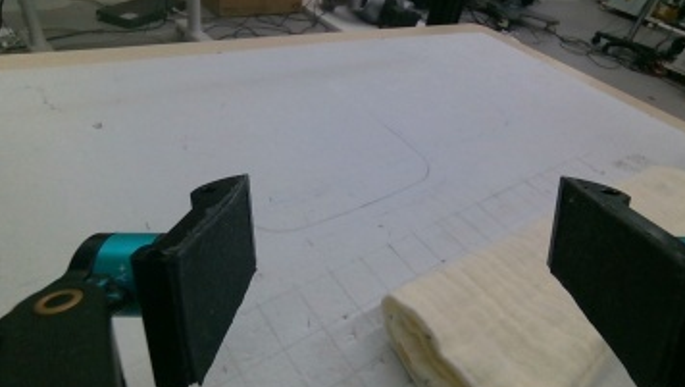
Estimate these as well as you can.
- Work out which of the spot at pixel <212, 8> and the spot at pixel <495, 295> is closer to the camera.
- the spot at pixel <495, 295>
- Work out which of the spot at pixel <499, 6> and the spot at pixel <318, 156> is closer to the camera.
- the spot at pixel <318, 156>
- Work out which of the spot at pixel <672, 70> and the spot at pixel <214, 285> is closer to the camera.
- the spot at pixel <214, 285>
